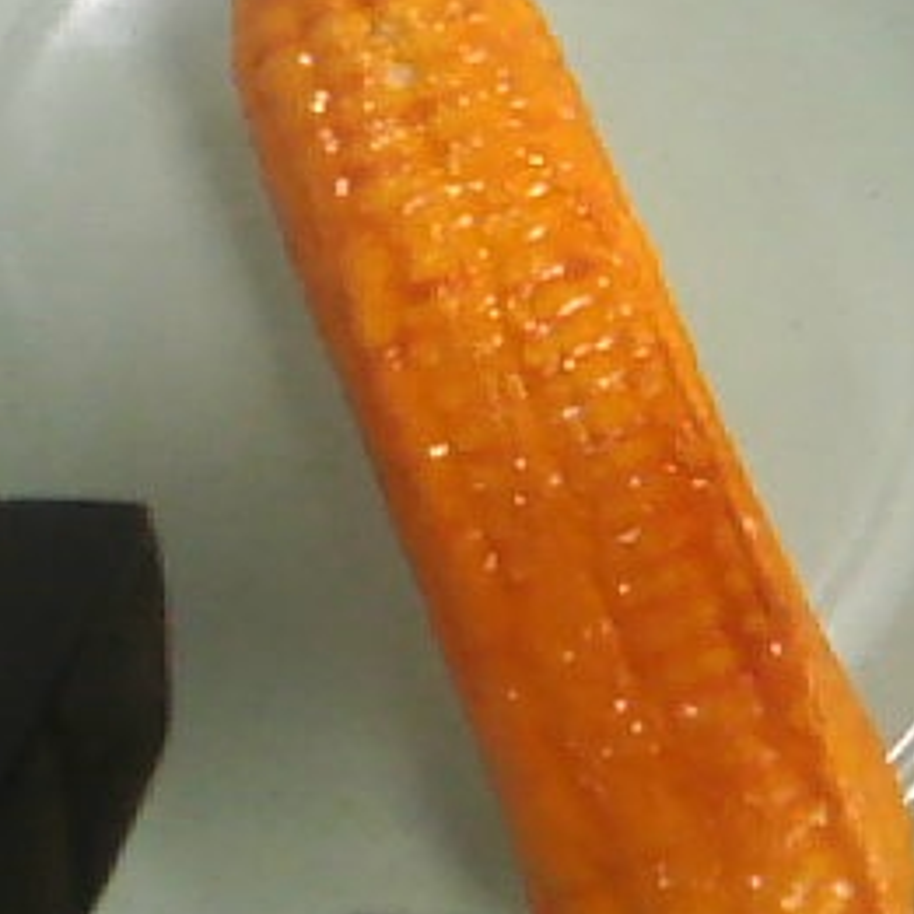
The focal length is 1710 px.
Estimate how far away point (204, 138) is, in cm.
21.1
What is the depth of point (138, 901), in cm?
19.1
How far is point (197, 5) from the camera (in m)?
0.215
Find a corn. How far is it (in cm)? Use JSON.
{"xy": [695, 786], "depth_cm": 16.8}
